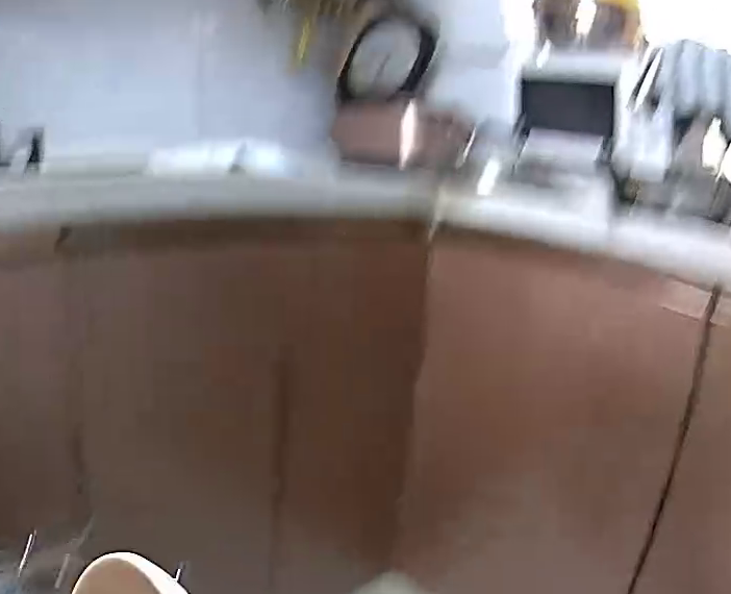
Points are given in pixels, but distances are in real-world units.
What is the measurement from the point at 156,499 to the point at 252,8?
1.128 meters

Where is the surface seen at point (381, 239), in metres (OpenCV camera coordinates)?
(0.025, -0.083, 0.922)

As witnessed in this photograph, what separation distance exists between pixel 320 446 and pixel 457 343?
27.5 centimetres

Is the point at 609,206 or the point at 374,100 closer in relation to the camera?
the point at 609,206

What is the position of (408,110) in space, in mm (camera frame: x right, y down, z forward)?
(108, -405, 1360)

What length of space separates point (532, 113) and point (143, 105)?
0.850 meters

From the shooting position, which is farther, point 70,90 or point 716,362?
point 70,90

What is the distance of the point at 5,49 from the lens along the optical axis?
96.4 centimetres

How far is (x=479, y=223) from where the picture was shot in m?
0.960

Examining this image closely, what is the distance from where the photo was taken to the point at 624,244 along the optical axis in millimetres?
818

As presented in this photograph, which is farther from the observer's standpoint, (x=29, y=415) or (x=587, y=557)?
(x=587, y=557)

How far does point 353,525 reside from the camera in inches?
39.82

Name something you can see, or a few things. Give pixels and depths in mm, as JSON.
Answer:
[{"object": "pale countertop", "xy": [0, 204], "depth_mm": 495}]

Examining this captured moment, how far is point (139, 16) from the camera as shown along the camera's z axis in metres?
1.157

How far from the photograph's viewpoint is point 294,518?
89.2 centimetres

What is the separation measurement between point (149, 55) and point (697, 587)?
4.306ft

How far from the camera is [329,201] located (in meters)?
0.818

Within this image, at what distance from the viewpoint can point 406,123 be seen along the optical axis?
1361mm
